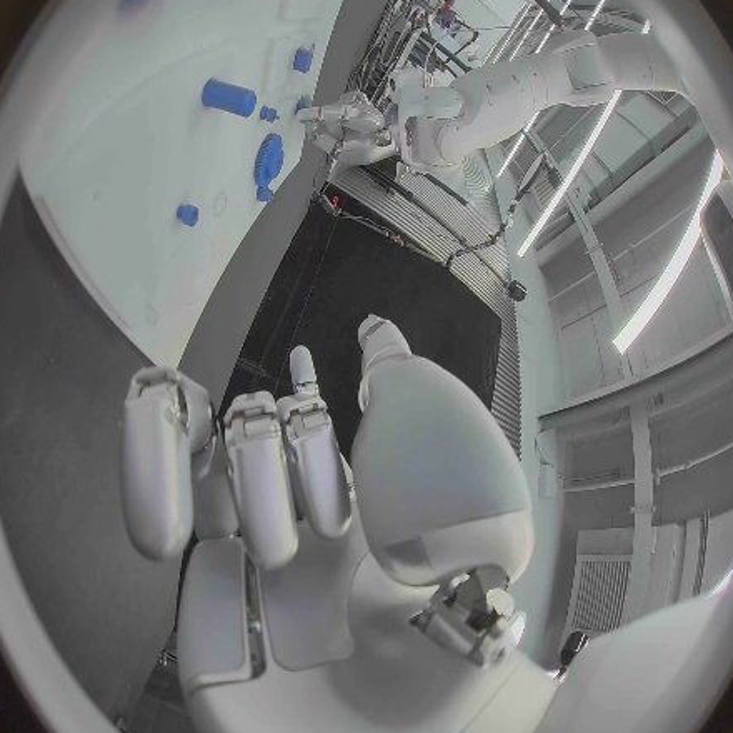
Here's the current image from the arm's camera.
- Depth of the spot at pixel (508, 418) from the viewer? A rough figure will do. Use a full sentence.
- As far as I can tell, the spot at pixel (508, 418) is 146 centimeters from the camera.
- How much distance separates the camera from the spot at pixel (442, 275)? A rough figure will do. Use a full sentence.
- Looking through the camera, the spot at pixel (442, 275) is about 129 centimeters away.
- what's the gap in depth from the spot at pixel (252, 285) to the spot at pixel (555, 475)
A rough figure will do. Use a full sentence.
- Along the optical axis, the spot at pixel (555, 475) is offset behind the spot at pixel (252, 285) by 120 centimeters.
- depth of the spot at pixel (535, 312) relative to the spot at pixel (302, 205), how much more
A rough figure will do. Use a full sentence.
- The distance from the camera to the spot at pixel (535, 312) exceeds that to the spot at pixel (302, 205) by 158 centimeters.
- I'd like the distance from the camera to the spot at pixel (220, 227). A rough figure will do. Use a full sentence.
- The distance between the lens and the spot at pixel (220, 227) is 21 centimeters.
